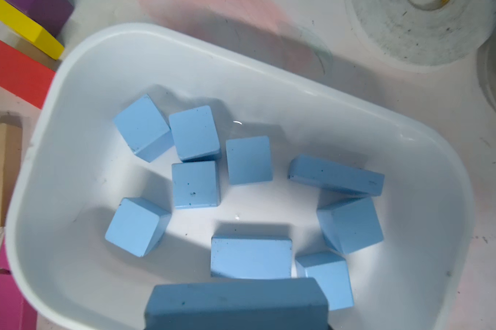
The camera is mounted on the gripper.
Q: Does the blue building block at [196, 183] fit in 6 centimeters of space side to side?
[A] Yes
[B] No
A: A
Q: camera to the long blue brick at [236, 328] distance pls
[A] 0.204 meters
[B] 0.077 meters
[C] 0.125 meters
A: B
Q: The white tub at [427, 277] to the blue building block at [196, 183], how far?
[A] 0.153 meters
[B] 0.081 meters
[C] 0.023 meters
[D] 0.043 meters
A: A
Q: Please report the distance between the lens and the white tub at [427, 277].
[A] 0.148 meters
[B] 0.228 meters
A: A
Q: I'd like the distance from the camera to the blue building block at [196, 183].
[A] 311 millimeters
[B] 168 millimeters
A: B
